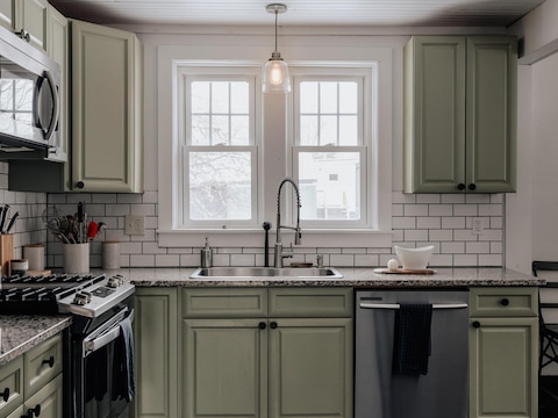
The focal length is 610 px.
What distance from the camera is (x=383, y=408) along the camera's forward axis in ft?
10.4

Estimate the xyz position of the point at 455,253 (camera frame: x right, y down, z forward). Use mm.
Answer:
(1116, 284, 3842)

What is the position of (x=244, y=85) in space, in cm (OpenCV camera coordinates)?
(-22, -80, 394)

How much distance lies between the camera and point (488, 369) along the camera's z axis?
322 cm

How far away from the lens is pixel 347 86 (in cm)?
396

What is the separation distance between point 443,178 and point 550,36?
3.13ft

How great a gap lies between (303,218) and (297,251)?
0.24 meters

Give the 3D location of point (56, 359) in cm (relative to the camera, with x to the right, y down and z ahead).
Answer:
(-82, 55, 223)

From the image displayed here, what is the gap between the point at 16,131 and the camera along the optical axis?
2.39m

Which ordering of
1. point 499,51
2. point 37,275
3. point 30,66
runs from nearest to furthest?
1. point 30,66
2. point 37,275
3. point 499,51

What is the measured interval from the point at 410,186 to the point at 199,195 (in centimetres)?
134

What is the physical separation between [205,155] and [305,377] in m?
1.57

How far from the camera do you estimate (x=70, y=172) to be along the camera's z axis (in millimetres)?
3349

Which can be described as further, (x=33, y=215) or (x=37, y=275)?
(x=33, y=215)

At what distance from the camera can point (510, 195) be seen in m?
3.80

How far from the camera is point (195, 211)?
393 centimetres

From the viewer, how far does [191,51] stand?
378 cm

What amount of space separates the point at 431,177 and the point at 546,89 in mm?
1204

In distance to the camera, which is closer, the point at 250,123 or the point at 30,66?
the point at 30,66

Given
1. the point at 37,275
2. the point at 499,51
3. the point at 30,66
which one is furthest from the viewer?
the point at 499,51

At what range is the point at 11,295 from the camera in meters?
2.39

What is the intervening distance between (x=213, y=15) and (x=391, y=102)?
3.96 ft
